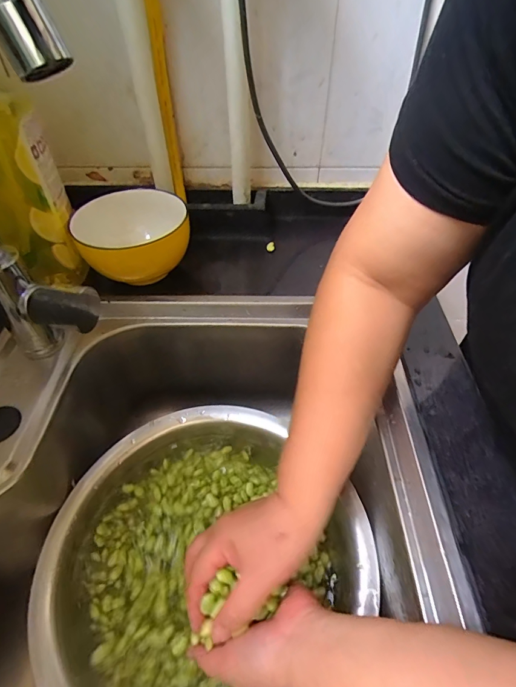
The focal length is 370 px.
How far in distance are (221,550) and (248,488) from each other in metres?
0.14

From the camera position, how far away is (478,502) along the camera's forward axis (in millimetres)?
289

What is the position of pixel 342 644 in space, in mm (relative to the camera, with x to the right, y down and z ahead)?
(52, 188, 228)

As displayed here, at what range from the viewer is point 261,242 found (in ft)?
1.78

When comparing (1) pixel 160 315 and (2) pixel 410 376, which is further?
(1) pixel 160 315

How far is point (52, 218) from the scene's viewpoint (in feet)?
1.31

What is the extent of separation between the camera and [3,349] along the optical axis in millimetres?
388

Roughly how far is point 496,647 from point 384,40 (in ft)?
1.85

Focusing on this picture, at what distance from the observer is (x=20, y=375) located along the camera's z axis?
1.245 feet

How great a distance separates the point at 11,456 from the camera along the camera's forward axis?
0.32m

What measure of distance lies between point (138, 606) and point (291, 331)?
0.32m

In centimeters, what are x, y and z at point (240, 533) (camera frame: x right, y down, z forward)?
(-1.4, 14.6, 28.2)

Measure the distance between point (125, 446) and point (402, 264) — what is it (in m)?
0.34

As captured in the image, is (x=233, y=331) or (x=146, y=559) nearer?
(x=146, y=559)

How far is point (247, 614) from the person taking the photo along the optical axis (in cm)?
26.1

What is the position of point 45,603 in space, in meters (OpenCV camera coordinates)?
(-0.188, 0.230, 0.324)

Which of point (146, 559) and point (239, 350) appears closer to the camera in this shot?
point (146, 559)

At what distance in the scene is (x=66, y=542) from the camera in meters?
0.36

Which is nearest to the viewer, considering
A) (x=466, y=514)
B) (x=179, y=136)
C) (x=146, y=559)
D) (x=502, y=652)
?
(x=502, y=652)

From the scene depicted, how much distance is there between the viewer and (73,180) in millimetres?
564

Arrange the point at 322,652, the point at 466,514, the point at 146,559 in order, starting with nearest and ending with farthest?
1. the point at 322,652
2. the point at 466,514
3. the point at 146,559

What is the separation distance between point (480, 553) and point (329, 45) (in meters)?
0.55

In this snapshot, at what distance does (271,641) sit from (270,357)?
11.61 inches
